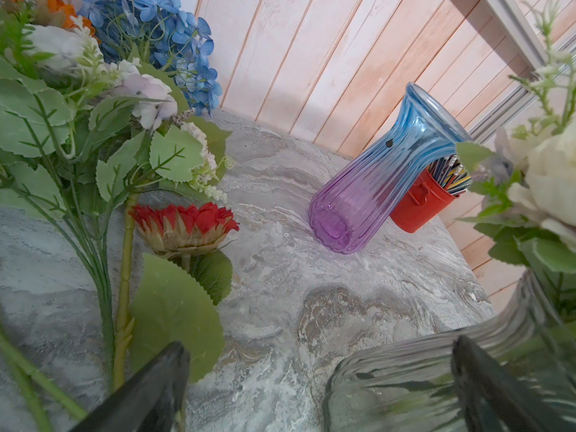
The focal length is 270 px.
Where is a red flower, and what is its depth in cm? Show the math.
Pixel: (191, 231)
Edge pixels: (183, 207), (185, 253)
Span in pixels = √((185 − 183)² + (253 − 207)²) = 46 px
Actual span ≈ 3.7 cm
Distance from the camera = focal length × actual span ÷ span in pixels = 270 × 3.7 ÷ 46 = 21.7 cm
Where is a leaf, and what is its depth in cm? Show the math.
Pixel: (175, 313)
Edge pixels: (130, 311), (221, 327)
Span in pixels = √((221 − 130)² + (327 − 311)²) = 92 px
Actual span ≈ 6.8 cm
Distance from the camera = focal length × actual span ÷ span in pixels = 270 × 6.8 ÷ 92 = 20.0 cm
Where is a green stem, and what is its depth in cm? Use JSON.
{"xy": [124, 291], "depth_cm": 20.5}
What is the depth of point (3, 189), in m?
0.187
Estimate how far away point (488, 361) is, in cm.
7.8
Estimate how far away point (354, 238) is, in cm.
37.9
